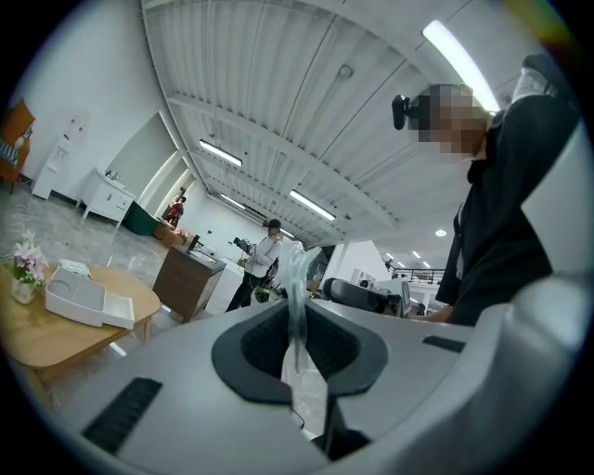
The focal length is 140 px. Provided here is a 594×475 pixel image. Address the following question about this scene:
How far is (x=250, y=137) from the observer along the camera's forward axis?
241.2 cm

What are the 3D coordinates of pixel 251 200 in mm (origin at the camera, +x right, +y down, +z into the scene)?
(-1642, -1262, 5139)

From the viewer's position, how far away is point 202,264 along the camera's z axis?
1160 millimetres

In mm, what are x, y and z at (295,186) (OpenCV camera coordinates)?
(6, -1167, 3378)

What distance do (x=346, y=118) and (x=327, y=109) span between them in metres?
0.272

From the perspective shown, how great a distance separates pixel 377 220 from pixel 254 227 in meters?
4.259

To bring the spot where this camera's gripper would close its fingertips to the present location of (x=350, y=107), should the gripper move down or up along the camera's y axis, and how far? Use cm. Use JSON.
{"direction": "up", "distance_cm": 155.8}

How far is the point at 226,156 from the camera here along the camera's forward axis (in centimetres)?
267.6

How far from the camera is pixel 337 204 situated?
3.268m

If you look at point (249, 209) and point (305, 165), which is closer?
point (305, 165)

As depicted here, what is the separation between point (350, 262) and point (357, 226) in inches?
48.04

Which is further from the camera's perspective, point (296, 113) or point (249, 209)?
point (249, 209)

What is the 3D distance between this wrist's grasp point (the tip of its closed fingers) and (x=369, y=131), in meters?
2.124

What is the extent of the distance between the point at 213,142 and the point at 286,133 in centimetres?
223.3

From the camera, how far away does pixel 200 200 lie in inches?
185.40

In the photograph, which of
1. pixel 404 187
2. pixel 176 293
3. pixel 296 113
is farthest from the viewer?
pixel 404 187

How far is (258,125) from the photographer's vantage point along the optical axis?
2.023 m

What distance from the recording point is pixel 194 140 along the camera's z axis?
3.079 meters

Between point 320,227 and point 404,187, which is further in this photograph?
point 320,227

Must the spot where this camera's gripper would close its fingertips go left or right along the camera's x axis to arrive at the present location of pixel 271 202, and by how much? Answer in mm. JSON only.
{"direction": "left", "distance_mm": 827}

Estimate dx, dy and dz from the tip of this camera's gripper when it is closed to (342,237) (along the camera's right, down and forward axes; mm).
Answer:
(1521, 43, 4383)

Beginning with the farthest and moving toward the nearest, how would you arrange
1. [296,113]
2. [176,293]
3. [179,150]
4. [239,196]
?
[239,196], [179,150], [296,113], [176,293]

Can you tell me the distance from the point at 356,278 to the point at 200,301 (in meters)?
4.732

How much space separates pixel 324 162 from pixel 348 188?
634 millimetres

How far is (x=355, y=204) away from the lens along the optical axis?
293.7 cm

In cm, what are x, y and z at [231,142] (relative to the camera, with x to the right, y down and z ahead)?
(-145.3, -209.5, 272.5)

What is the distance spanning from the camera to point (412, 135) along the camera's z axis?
46.56 inches
